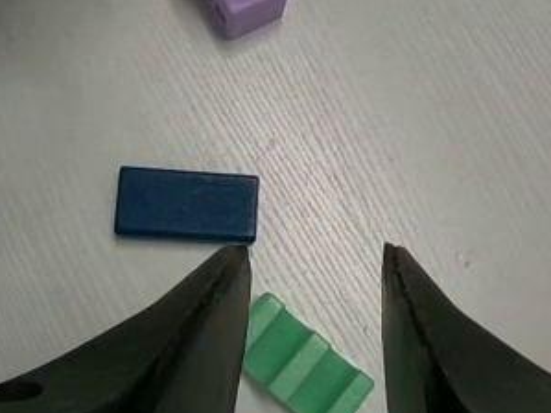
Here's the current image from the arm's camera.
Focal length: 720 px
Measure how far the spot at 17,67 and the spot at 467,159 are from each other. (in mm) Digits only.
212
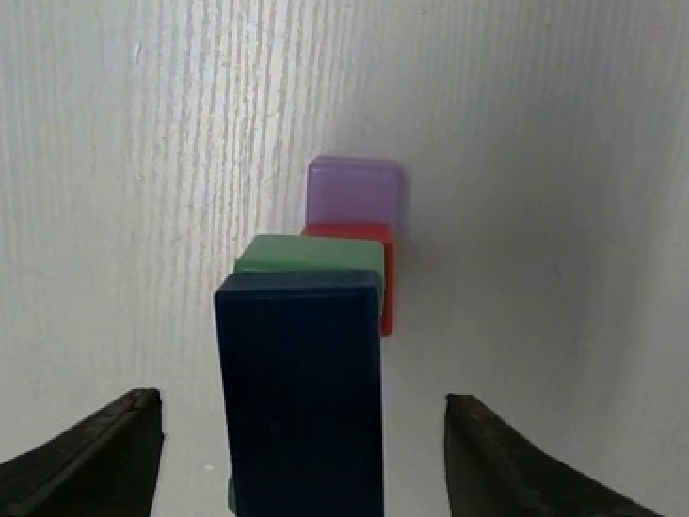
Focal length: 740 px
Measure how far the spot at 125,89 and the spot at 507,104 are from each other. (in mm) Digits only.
138
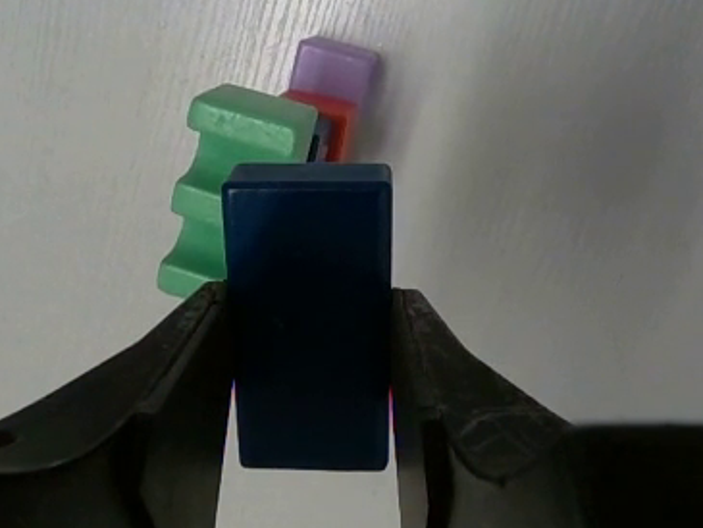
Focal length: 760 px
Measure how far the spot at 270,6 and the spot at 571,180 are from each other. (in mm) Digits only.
149
